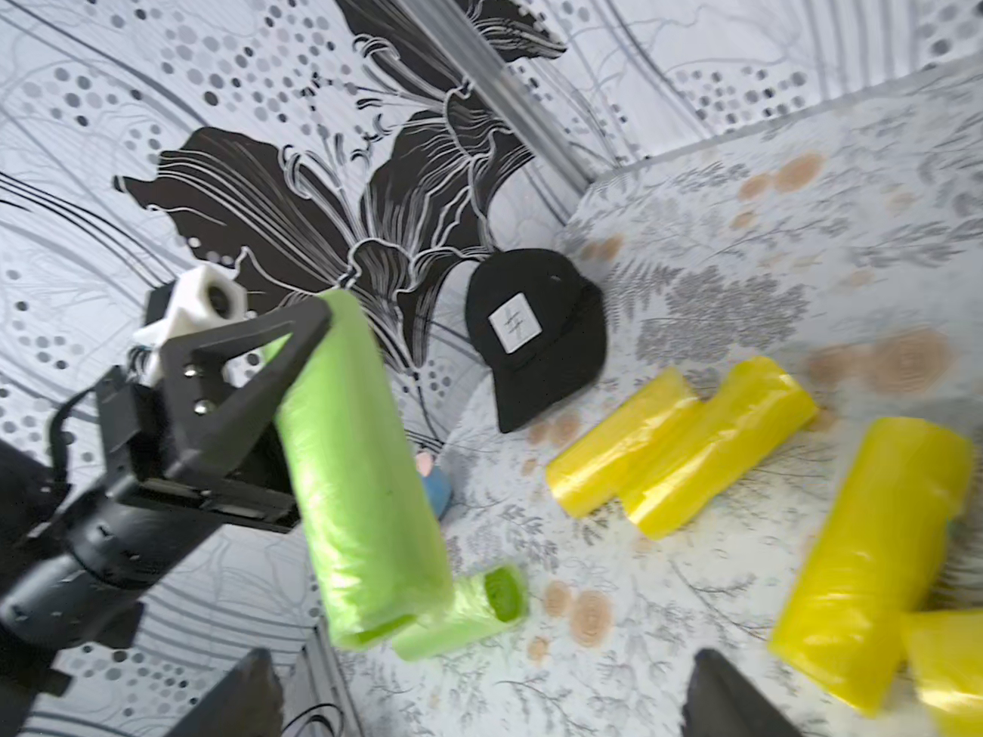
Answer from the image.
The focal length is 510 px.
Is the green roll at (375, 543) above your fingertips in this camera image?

Yes.

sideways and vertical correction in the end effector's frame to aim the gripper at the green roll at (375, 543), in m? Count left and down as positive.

(0.041, 0.045)

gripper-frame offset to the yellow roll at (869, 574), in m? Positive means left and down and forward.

(-0.181, 0.093, 0.117)

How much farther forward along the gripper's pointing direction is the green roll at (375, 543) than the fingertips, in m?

0.083

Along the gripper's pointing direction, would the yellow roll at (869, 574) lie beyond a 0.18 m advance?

No.

